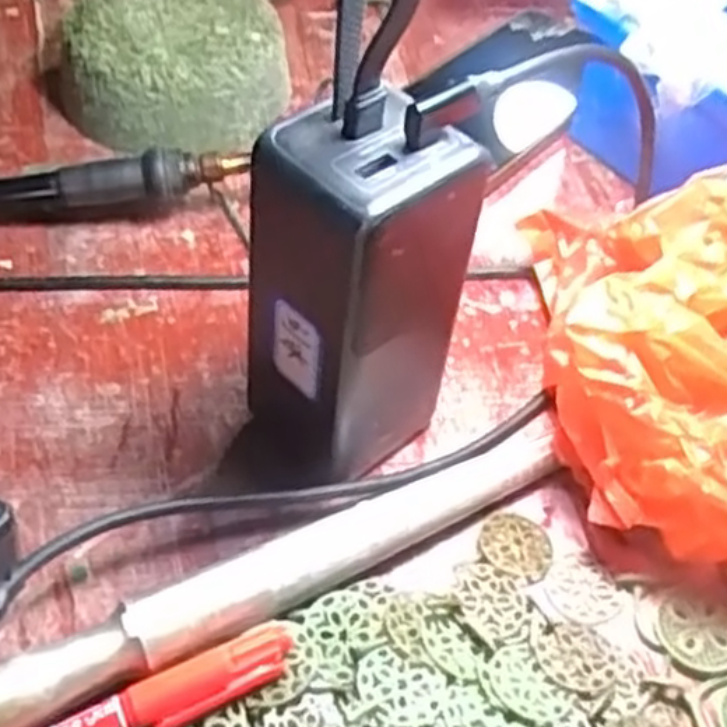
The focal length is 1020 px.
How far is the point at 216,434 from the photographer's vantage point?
0.377 meters

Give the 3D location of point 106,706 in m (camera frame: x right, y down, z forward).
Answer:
(-0.071, 0.095, 0.293)

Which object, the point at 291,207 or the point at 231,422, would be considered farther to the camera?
the point at 231,422

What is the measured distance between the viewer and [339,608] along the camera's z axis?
1.066 ft

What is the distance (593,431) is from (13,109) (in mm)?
327

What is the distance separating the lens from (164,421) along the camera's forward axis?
14.91 inches

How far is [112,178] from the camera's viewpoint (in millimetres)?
427

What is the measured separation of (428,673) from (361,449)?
0.254ft

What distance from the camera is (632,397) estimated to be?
321mm

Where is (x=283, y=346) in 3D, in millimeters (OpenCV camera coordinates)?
(-26, -6, 328)

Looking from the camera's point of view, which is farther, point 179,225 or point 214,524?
point 179,225

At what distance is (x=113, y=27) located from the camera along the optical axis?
47.0 centimetres

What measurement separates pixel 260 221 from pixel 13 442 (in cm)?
13.0

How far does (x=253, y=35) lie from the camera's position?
483mm

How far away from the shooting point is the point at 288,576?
1.053ft

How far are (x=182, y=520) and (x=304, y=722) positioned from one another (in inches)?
3.20

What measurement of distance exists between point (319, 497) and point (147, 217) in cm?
16.7

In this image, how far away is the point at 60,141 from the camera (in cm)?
48.3

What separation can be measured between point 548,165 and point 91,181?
0.230 m

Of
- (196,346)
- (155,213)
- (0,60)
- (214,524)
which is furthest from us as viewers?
(0,60)

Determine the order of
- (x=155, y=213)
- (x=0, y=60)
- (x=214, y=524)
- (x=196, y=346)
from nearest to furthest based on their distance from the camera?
1. (x=214, y=524)
2. (x=196, y=346)
3. (x=155, y=213)
4. (x=0, y=60)

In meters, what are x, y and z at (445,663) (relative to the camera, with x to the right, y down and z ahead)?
(0.025, 0.091, 0.319)

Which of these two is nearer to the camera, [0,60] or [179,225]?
[179,225]
